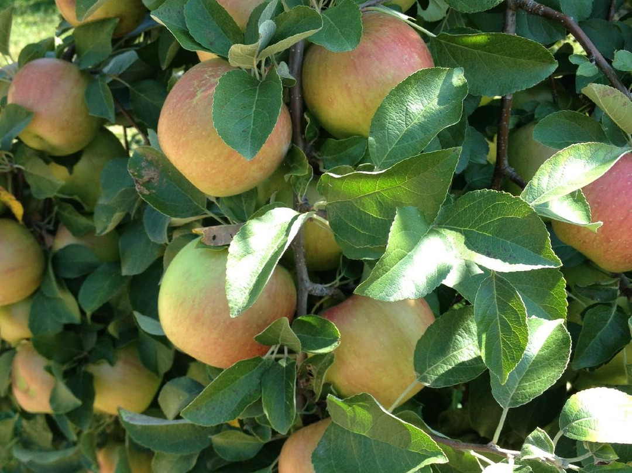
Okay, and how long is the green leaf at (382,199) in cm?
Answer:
7.2 centimeters
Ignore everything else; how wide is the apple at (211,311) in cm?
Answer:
8.0 centimeters
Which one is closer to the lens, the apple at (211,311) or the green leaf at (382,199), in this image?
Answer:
the green leaf
